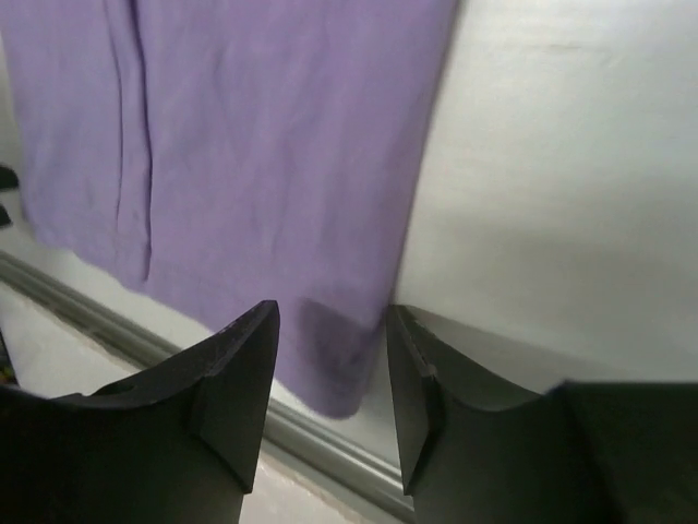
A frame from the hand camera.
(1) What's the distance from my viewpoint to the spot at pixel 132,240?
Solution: 226 millimetres.
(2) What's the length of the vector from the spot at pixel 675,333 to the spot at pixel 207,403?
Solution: 112 millimetres.
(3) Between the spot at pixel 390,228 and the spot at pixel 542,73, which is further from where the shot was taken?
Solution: The spot at pixel 390,228.
